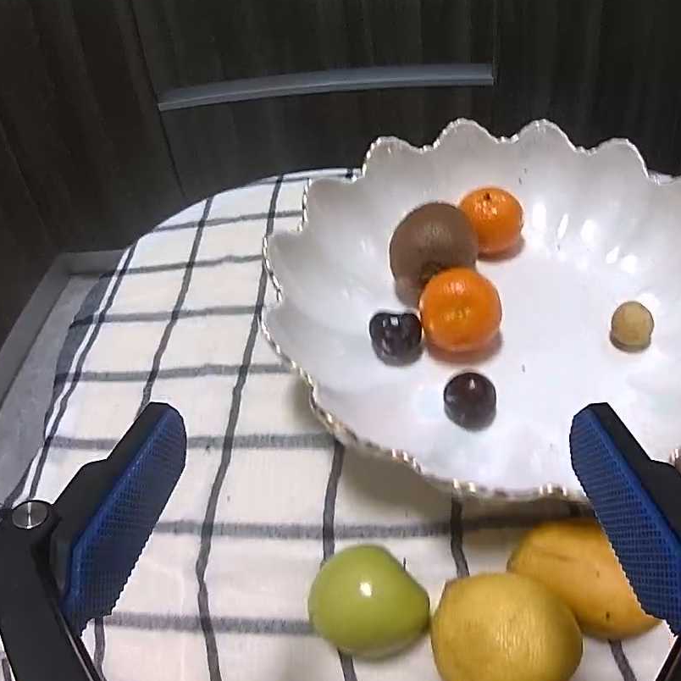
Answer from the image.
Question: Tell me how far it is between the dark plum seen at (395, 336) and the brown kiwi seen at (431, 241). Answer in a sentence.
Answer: The estimated distance from the brown kiwi to the dark plum is 2.3 inches.

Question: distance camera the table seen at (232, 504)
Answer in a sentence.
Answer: Along the camera's viewing axis, the table is 9.4 inches out.

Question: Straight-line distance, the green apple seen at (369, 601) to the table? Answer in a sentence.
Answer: A string stretched from the green apple to the table would measure 4.0 inches.

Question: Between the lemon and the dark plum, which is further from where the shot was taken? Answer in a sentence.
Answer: Comparing the lemon and the dark plum, the more distant object is the dark plum.

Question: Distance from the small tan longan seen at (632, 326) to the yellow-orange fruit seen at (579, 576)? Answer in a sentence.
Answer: From the yellow-orange fruit to the small tan longan it is 6.0 inches.

